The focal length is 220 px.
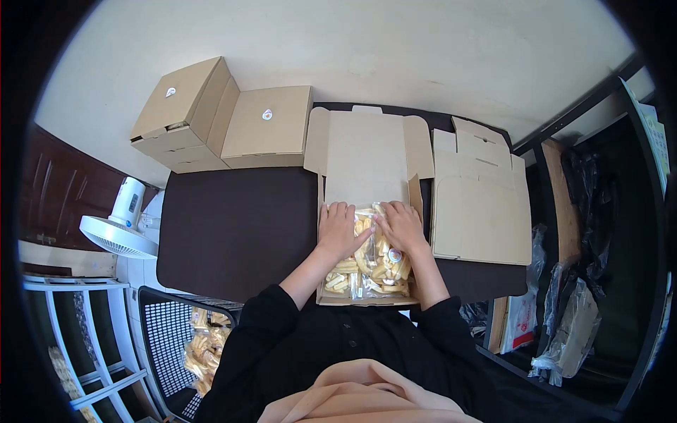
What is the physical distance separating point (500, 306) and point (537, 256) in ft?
1.04

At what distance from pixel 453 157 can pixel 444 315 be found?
398mm

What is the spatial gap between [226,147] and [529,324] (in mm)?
1449

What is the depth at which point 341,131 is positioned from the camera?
54.4cm

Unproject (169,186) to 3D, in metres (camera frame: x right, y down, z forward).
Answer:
(-0.560, -0.110, 0.490)

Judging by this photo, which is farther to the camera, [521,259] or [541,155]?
[541,155]

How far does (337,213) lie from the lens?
16.77 inches

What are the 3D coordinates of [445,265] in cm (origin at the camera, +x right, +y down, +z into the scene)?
(22.6, 10.2, 47.9)

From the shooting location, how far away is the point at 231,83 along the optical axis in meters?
0.41

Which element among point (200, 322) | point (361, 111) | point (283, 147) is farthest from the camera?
point (200, 322)

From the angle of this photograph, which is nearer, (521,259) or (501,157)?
(521,259)

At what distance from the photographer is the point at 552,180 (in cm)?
47.6

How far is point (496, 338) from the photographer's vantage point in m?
0.75

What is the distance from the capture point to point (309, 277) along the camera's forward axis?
342 millimetres

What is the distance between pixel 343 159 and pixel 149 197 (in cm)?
188.2

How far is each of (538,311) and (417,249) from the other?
1.04 meters

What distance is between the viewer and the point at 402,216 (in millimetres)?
423

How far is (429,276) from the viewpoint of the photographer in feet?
1.18

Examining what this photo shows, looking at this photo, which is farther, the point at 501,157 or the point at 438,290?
the point at 501,157

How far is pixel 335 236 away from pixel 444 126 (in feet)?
1.48

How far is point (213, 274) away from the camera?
1.445ft

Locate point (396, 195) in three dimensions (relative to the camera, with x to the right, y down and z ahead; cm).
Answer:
(11.3, -6.7, 52.1)

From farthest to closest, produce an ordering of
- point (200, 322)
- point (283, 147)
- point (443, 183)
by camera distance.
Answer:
point (200, 322) → point (443, 183) → point (283, 147)
